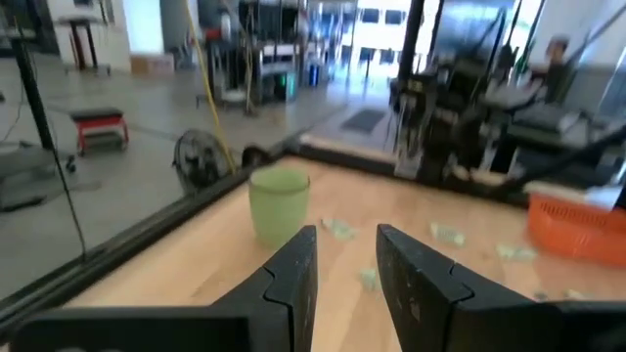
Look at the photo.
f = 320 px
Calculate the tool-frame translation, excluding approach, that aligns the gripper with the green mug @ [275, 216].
left 6.6 cm, then down 14.2 cm
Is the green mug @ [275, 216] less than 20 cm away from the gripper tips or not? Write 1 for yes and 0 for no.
0
